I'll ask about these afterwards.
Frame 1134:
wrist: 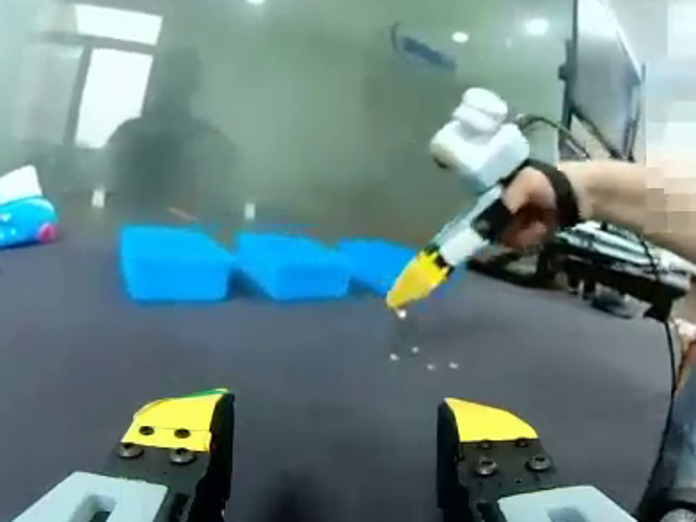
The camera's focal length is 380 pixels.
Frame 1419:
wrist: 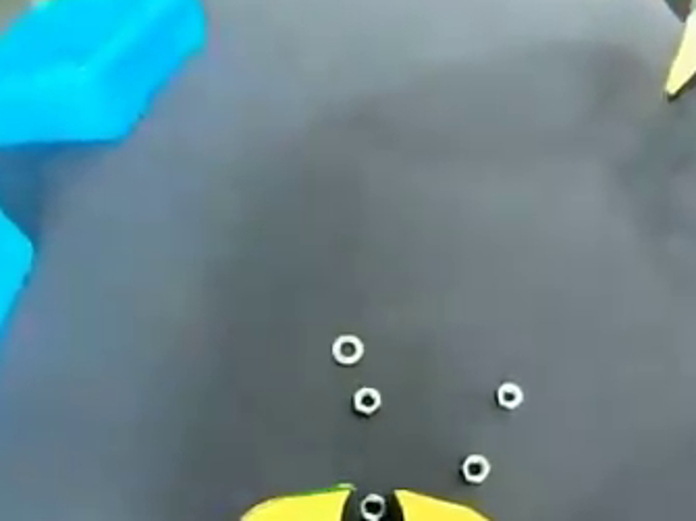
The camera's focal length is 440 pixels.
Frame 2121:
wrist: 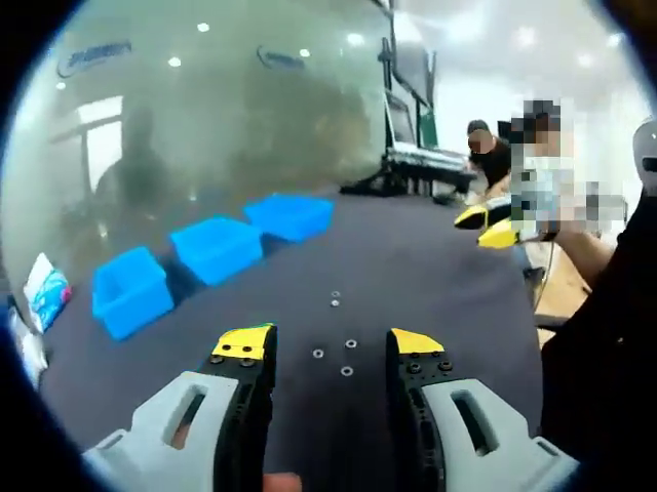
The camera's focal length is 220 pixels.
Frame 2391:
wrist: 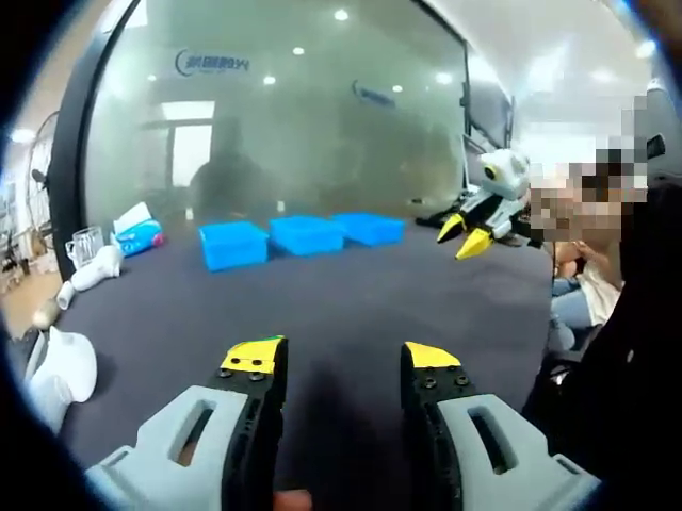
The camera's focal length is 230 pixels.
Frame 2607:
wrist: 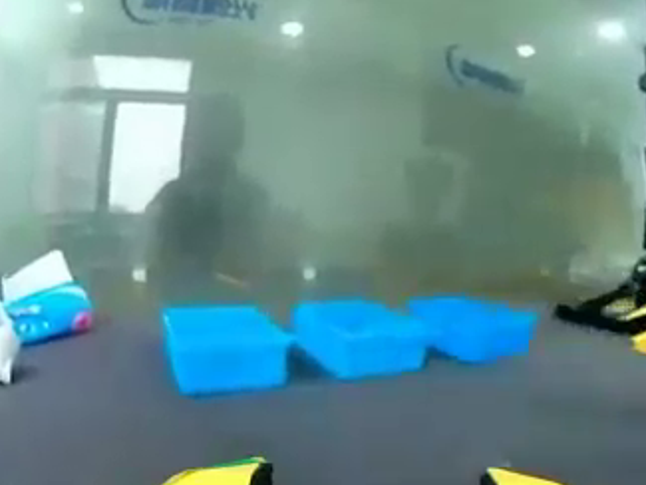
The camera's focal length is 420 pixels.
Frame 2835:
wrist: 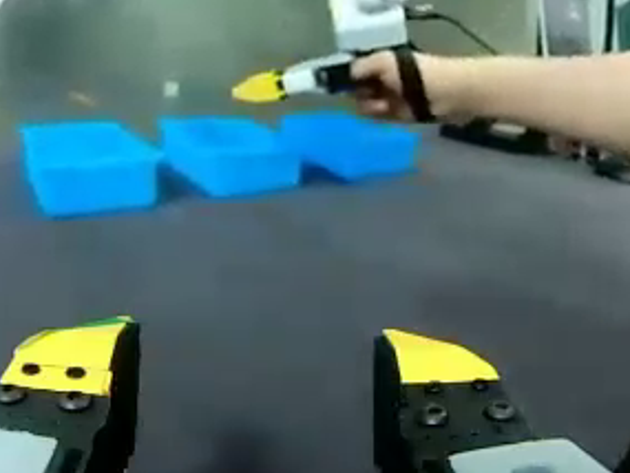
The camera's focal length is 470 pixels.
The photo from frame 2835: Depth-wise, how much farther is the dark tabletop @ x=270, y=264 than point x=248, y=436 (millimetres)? Around 156 millimeters, I think.
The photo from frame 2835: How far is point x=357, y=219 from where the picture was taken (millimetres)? The camera is 453 millimeters from point x=357, y=219.
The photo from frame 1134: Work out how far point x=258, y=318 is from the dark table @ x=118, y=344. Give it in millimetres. About 153 millimeters.
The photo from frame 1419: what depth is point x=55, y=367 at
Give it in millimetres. Roughly 140 millimeters from the viewpoint.
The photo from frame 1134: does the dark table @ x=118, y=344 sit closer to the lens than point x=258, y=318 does Yes
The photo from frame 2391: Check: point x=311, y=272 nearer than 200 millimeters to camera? No
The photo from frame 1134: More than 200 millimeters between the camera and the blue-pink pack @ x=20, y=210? Yes
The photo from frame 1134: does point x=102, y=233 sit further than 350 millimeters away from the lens Yes
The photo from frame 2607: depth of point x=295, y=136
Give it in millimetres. Depth: 702 millimeters.
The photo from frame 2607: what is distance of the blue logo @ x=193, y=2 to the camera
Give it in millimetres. Approximately 612 millimeters.
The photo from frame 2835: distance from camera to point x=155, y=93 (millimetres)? Somewhere near 672 millimeters.
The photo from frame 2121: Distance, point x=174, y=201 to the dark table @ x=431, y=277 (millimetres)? I'd say 571 millimeters.
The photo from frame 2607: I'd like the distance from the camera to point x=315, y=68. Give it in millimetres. 704 millimeters, roughly.
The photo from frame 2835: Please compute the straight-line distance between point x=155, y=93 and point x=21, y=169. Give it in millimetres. approx 271 millimeters
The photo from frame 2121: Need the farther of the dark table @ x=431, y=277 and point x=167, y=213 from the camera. Point x=167, y=213 is deeper.
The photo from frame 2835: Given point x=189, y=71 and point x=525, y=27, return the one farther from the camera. It's point x=525, y=27.
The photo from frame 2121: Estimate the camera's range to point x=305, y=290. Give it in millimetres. Approximately 266 millimeters.
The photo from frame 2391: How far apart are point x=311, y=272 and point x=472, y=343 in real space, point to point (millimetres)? Around 261 millimeters, point to point.
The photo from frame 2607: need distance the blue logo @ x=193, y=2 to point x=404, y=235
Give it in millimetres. Around 583 millimeters, point to point.
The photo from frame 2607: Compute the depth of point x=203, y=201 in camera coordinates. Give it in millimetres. Its depth is about 656 millimeters.
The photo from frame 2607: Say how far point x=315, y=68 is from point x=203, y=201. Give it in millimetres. It's about 298 millimeters.
